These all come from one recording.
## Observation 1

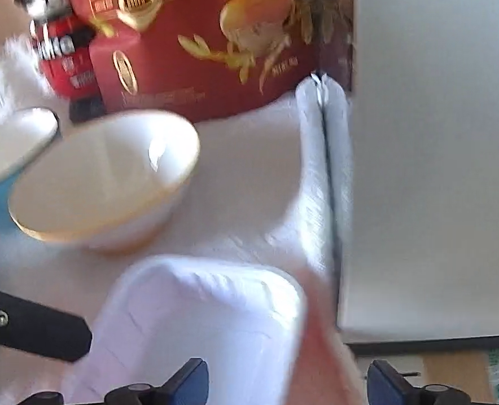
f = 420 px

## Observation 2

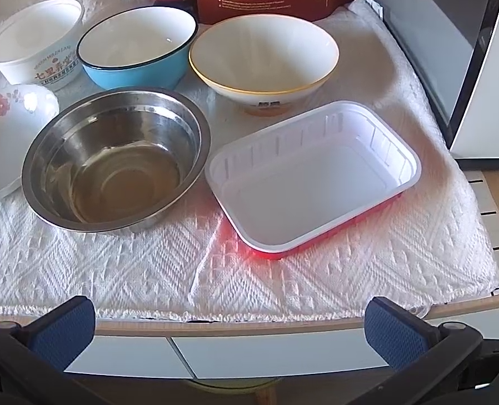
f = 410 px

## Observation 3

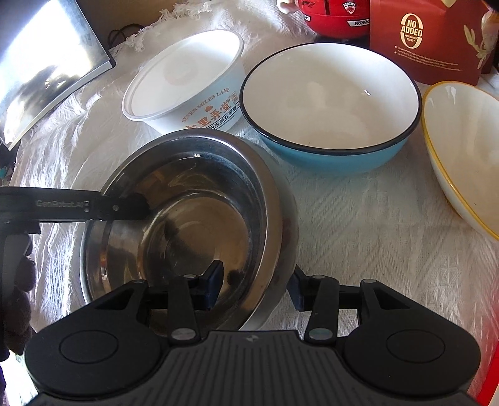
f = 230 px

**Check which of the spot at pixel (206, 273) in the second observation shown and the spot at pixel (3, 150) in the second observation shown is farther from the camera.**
the spot at pixel (3, 150) in the second observation shown

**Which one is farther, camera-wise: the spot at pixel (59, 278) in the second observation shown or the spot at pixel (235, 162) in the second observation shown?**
the spot at pixel (235, 162) in the second observation shown

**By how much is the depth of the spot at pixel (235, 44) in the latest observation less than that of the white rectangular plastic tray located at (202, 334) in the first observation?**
6.8 cm

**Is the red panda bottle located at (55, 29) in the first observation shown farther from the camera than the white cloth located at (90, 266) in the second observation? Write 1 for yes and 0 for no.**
1

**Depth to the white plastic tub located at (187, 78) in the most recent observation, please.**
27.0 cm

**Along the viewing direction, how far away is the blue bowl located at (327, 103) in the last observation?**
19.9 cm

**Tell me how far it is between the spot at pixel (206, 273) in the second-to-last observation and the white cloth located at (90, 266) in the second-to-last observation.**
10.1 cm

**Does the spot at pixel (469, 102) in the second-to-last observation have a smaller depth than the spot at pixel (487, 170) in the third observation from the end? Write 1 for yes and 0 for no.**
0

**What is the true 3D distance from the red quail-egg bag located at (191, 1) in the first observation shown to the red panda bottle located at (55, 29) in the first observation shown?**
15.9 cm

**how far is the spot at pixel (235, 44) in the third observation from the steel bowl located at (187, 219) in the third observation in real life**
17.7 cm

